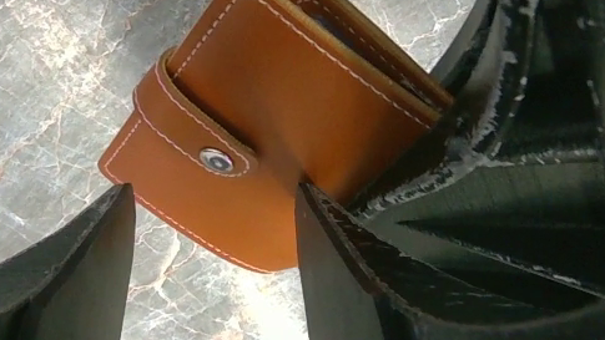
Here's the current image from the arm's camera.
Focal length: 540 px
Prompt: Is the tan-brown leather card holder's width bigger than 10 centimeters? Yes or no?
Response: No.

Prompt: Please tell me the depth of the tan-brown leather card holder as seen from the camera. No need to be exact.
Response: 13 centimeters.

